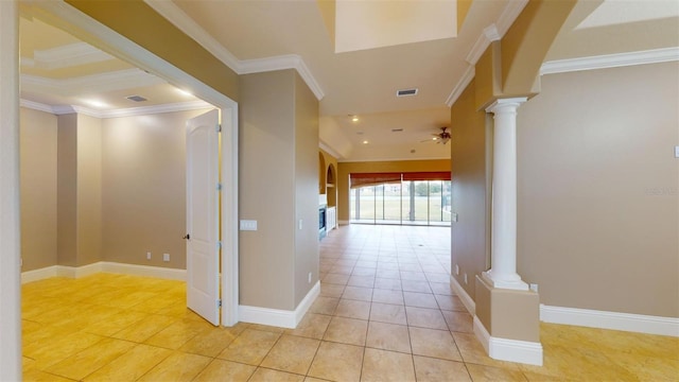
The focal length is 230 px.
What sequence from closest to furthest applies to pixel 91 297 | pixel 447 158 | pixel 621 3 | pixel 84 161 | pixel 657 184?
pixel 621 3, pixel 657 184, pixel 91 297, pixel 84 161, pixel 447 158

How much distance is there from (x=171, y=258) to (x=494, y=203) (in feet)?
15.9

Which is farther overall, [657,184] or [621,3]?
[657,184]

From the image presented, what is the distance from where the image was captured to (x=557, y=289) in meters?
2.58

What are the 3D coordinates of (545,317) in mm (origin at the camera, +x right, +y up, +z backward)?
(2371, -1457, -2615)

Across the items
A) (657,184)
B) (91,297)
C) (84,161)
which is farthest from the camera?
(84,161)

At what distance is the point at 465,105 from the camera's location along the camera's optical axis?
9.52 ft

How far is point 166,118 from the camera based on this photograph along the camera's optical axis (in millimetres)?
3924

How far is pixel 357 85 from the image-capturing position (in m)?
3.09

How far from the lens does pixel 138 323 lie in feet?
8.70

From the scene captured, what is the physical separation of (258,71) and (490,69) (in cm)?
239

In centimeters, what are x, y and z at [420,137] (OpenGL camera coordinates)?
(275, 181, -770)

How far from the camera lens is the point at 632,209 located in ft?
7.91

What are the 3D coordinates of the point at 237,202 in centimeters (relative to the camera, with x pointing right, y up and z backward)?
(-117, -13, -261)

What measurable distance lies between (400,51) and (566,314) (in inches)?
135

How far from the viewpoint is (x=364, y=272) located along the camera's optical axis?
4.36 meters

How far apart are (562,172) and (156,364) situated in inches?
178

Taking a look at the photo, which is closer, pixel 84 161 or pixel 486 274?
pixel 486 274

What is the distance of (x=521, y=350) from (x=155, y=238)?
5.25 m

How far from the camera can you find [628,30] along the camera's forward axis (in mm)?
2072

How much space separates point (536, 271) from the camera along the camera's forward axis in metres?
2.61

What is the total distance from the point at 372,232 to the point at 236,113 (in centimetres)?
667

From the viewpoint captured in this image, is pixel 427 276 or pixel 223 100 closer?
pixel 223 100
